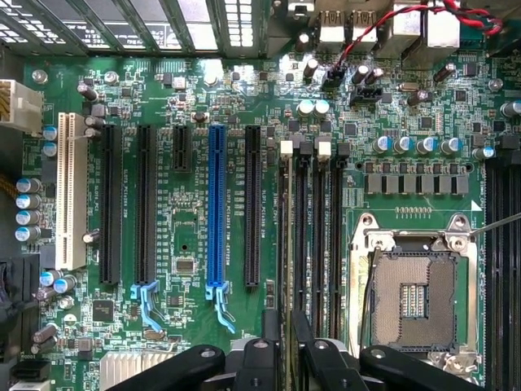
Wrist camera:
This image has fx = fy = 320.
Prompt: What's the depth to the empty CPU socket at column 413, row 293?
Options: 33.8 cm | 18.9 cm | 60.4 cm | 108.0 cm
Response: 18.9 cm

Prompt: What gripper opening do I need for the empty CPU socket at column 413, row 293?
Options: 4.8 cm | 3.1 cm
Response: 4.8 cm

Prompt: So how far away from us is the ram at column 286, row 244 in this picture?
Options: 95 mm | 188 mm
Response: 188 mm

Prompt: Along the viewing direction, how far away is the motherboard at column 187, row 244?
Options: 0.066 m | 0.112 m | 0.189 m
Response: 0.189 m

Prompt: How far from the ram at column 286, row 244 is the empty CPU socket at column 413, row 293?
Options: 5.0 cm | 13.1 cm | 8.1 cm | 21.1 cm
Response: 8.1 cm

